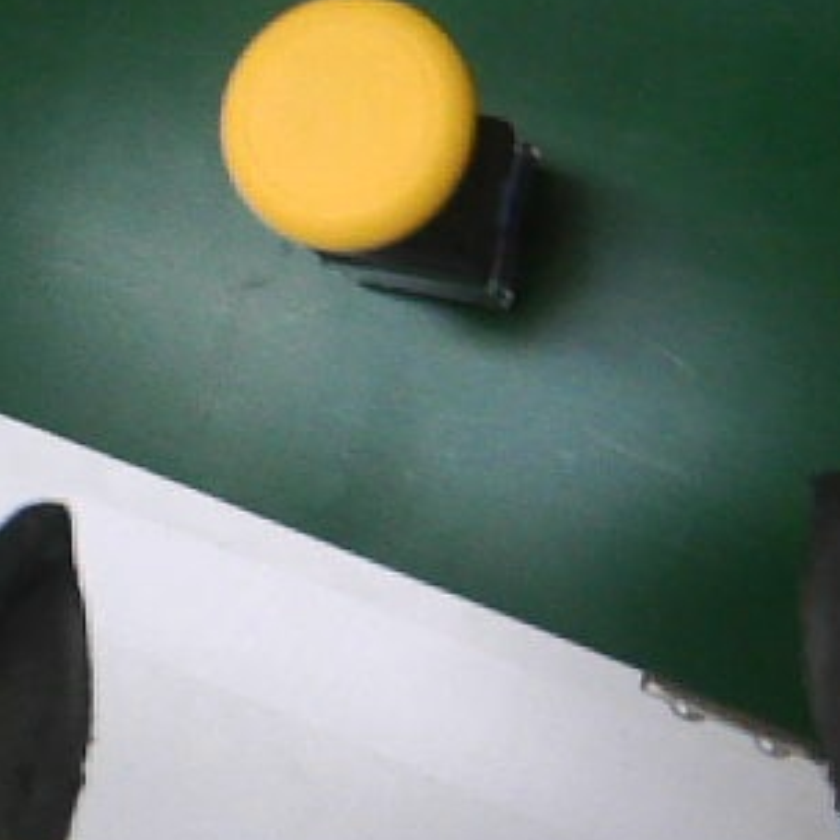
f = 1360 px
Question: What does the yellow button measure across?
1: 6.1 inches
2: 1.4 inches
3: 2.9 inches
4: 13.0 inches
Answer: 2

